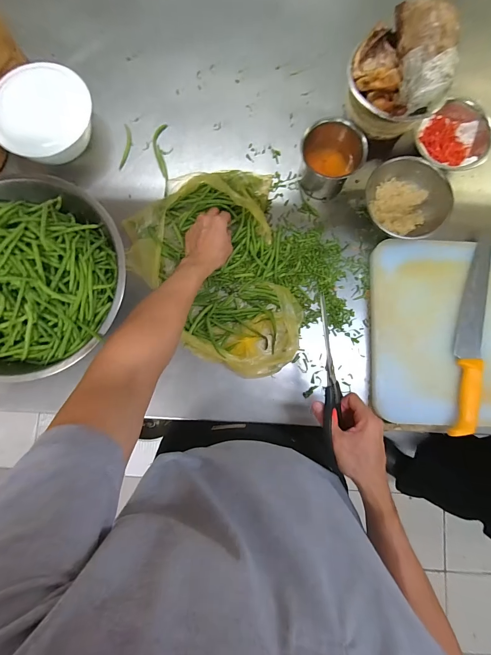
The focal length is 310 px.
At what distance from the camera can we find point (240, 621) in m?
0.194

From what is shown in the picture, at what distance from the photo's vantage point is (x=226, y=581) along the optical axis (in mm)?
219

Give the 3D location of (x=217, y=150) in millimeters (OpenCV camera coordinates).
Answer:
(-58, -367, 647)

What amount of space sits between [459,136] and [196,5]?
2.265ft

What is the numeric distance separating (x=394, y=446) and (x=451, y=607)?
627 mm

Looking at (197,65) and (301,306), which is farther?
(197,65)

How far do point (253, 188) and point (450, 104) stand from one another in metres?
0.429

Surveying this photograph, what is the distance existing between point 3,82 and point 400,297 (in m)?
0.828

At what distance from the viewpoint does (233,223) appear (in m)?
0.622

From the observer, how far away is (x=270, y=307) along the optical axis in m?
0.599

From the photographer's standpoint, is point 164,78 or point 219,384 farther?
point 164,78

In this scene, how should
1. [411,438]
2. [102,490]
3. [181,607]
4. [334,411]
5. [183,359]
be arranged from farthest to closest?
[411,438], [183,359], [334,411], [102,490], [181,607]

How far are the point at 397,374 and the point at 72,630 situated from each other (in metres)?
0.547

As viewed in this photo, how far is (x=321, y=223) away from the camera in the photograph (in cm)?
62.5

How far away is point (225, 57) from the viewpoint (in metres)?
0.689

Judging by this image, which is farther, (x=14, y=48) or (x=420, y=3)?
(x=14, y=48)

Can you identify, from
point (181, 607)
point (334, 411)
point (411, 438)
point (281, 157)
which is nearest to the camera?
point (181, 607)

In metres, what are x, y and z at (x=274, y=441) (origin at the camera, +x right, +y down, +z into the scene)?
(0.051, 0.200, 0.547)

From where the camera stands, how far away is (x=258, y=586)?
0.232m

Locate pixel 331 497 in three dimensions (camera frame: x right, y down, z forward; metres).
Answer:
(0.108, 0.214, 0.392)

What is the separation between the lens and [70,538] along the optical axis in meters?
0.206

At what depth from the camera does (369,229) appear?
2.061 ft

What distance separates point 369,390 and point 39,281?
58.3cm
